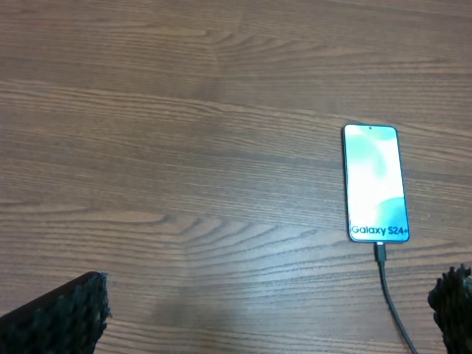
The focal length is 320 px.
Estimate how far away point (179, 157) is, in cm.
40.7
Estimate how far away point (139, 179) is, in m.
0.395
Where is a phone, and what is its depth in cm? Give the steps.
Location: (375, 190)
Opposite edges: (371, 125), (379, 241)
Size in pixels = √((379 − 371)² + (241 − 125)²) = 116 px
Real size ≈ 15.5 cm
Distance = focal length × real size ÷ size in pixels = 320 × 15.5 ÷ 116 = 42.8 cm
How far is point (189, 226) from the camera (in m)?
0.380
